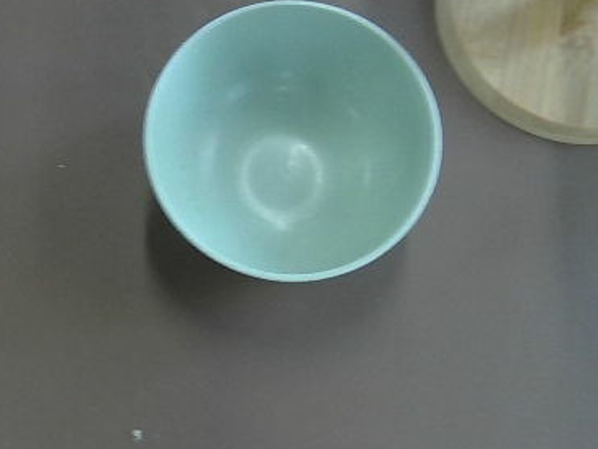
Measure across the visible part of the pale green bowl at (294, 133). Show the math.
Real size ≈ 13.4 cm
Edges: (147, 155), (440, 126)
Size in the image = √((440 - 147)² + (155 - 126)²) = 294 px
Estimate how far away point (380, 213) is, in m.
0.358
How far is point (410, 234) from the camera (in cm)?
39.0
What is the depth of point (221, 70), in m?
0.367
